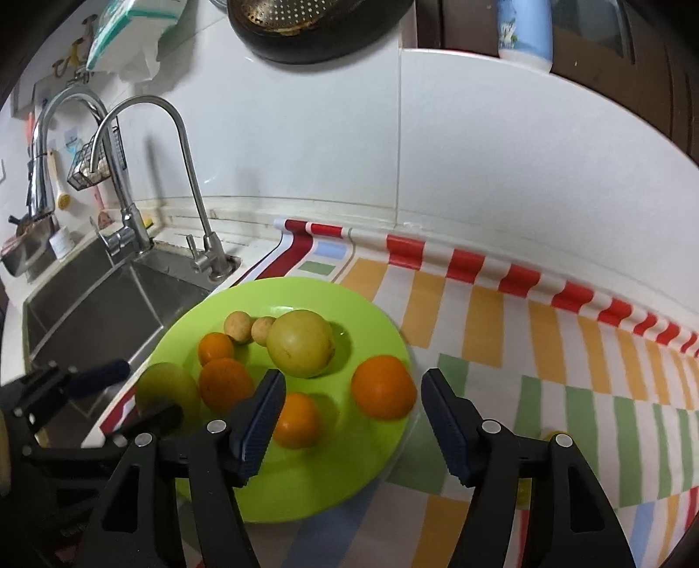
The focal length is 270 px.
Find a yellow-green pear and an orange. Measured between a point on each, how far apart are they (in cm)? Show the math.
Yellow-green pear: pixel (300, 343), depth ≈ 17.5 cm
Orange: pixel (383, 387), depth ≈ 15.1 cm
Gap across the image ≈ 5.7 cm
Depth gap = 17.5 - 15.1 = 2.4 cm
Total distance = sqrt(gap across the image^2 + depth gap^2) = sqrt(5.7^2 + 2.4^2) = 6.2 cm
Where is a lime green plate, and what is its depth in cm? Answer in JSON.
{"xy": [332, 302], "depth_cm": 24.7}
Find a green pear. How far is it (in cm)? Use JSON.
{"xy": [164, 387], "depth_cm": 13.3}
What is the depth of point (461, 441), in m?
0.07
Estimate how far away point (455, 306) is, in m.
0.26
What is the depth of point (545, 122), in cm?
16.3
